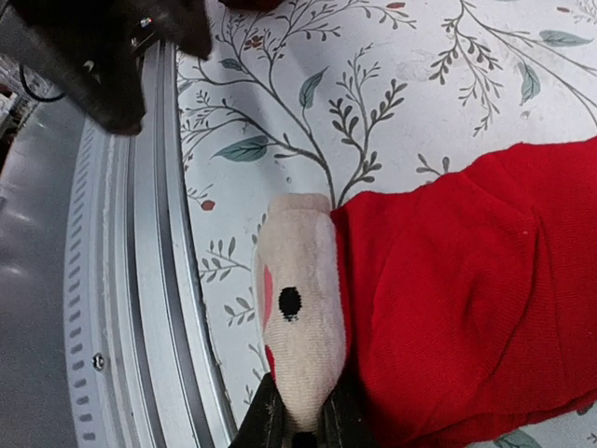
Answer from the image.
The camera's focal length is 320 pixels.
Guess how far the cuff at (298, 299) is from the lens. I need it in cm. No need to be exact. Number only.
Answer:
8
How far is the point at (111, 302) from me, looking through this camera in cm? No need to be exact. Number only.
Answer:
15
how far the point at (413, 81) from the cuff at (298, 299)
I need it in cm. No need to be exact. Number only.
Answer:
11
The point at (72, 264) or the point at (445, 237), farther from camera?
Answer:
point at (72, 264)
